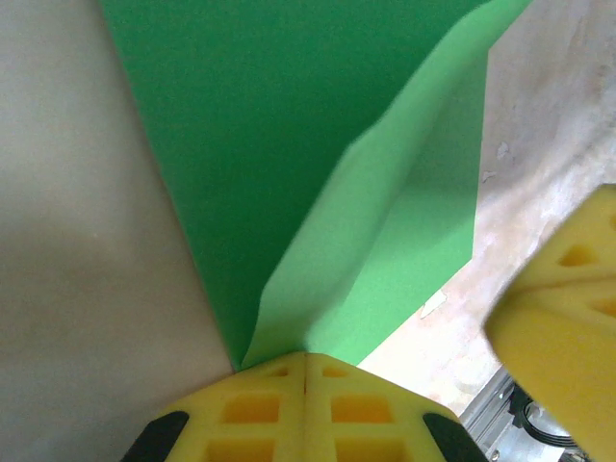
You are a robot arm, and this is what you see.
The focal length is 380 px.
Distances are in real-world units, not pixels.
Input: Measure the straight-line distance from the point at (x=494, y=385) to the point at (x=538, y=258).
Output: 198 millimeters
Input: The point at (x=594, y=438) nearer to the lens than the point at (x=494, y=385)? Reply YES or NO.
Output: YES
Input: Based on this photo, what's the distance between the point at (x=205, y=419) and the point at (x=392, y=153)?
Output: 66 millimeters
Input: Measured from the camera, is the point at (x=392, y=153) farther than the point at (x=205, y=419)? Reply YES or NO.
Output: YES
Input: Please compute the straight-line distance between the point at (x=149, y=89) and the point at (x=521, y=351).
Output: 72 millimeters
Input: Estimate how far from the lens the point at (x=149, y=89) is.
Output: 51 millimeters
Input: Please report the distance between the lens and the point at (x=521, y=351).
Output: 65 millimeters
